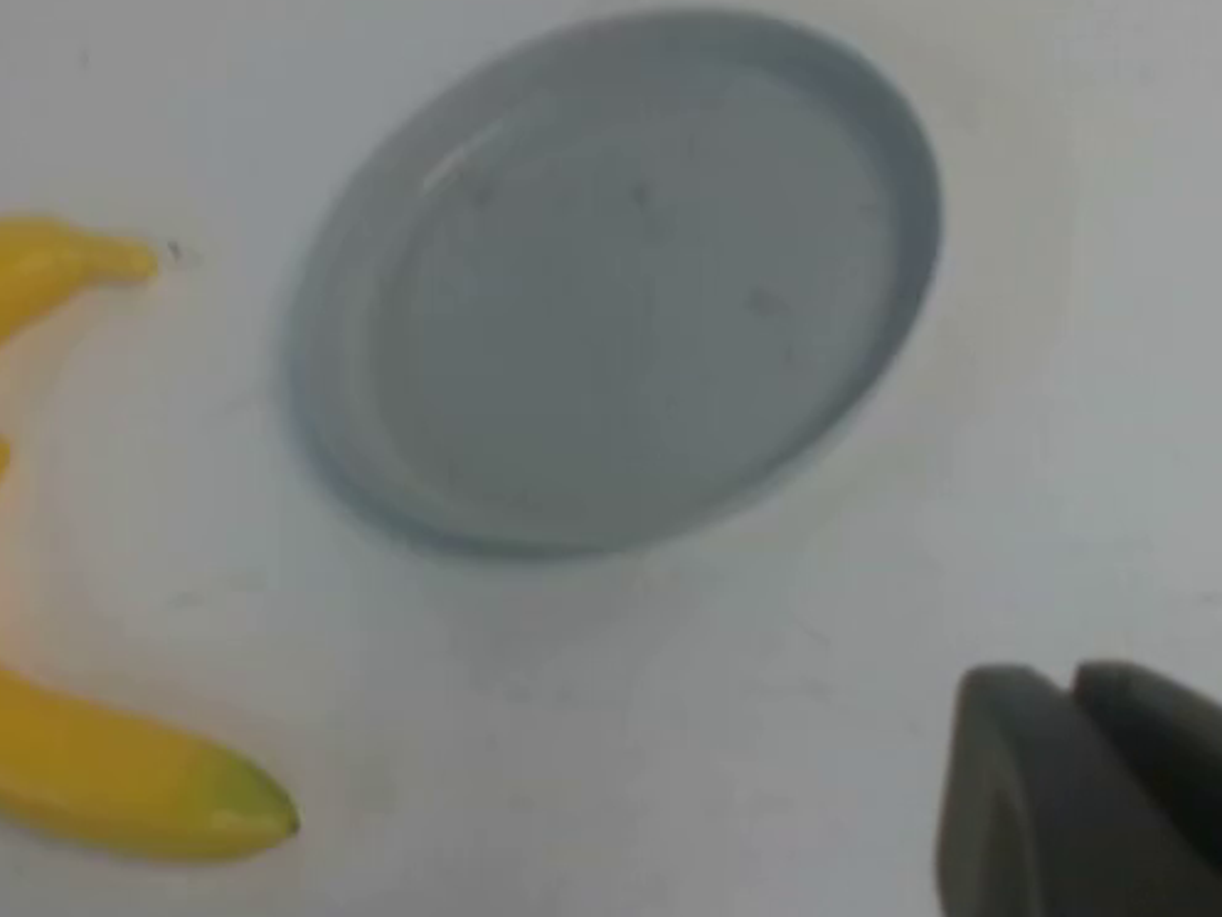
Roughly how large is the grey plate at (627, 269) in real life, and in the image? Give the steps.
Actual span ~ 19.6 cm
Opposite edges: (333, 478), (890, 88)
Span in the image = sqrt((890 - 333)**2 + (478 - 88)**2) = 680 px
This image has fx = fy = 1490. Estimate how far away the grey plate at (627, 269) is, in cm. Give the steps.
Distance = focal length * actual span / span in the image = 1490 * 19.6 / 680 = 42.9 cm
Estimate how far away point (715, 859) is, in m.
0.353
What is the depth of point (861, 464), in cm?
38.8
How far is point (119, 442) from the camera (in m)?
0.486
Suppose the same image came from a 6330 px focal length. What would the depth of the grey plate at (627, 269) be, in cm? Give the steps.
Distance = focal length * actual span / span in the image = 6330 * 19.6 / 680 = 182.5 cm
